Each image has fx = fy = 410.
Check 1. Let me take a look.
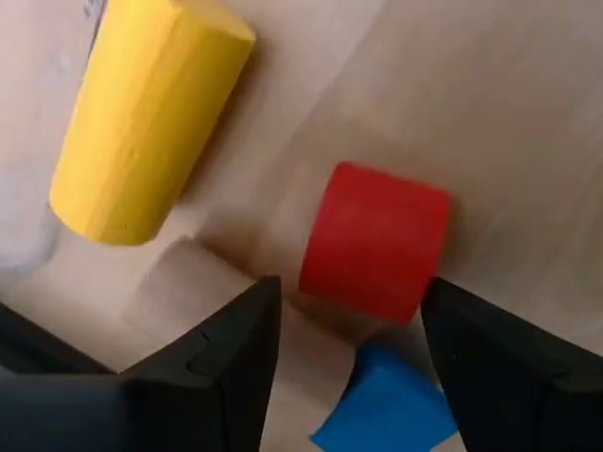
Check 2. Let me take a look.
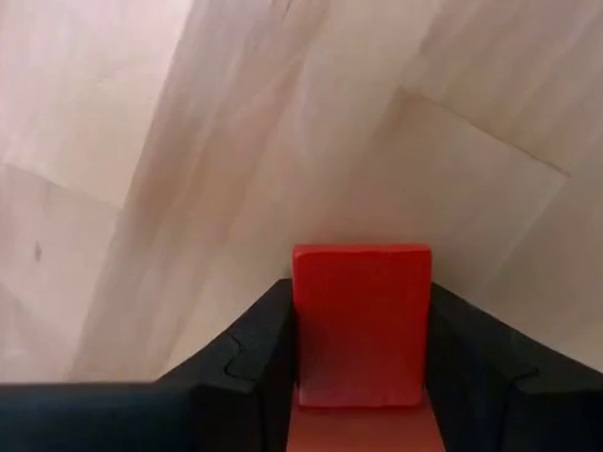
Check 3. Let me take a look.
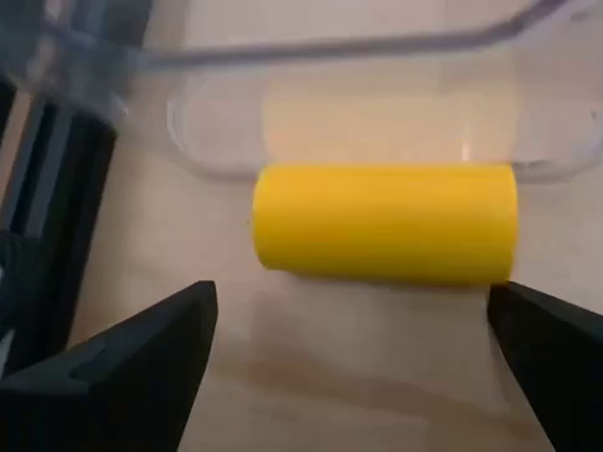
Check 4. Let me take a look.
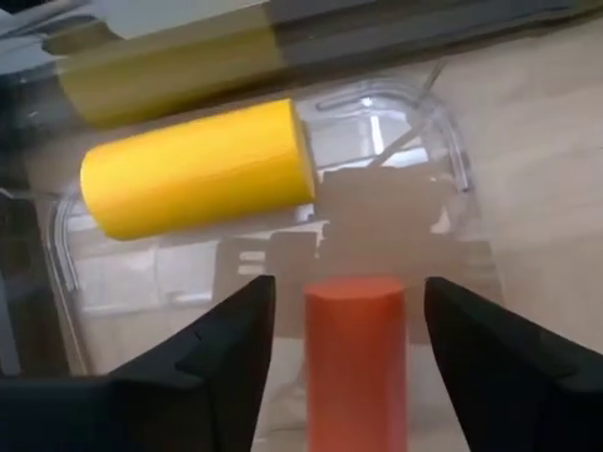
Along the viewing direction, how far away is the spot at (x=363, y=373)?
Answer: About 10.1 cm.
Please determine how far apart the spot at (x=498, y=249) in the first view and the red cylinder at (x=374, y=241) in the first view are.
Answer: About 3.7 cm.
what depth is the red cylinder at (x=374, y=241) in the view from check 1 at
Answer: About 9.1 cm.
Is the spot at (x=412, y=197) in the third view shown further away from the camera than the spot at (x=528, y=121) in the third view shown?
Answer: No.
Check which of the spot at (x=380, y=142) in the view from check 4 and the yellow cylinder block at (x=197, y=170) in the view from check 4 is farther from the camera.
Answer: The spot at (x=380, y=142) in the view from check 4.
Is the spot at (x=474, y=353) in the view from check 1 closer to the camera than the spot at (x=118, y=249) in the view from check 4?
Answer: Yes.
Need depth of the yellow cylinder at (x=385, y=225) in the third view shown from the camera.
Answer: About 9.1 cm.
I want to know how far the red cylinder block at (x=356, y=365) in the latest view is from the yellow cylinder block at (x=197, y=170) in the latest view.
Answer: About 6.1 cm.
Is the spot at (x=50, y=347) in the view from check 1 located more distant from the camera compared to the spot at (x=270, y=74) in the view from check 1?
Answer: Yes.
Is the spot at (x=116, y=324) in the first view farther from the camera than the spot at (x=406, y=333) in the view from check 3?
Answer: Yes.
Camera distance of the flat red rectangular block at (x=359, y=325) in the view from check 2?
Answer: About 8.6 cm.
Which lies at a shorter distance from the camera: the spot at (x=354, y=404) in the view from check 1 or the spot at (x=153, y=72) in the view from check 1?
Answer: The spot at (x=153, y=72) in the view from check 1.
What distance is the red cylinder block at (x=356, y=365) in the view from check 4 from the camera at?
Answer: About 10.1 cm.
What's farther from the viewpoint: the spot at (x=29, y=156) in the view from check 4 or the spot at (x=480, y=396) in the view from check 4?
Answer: The spot at (x=29, y=156) in the view from check 4.
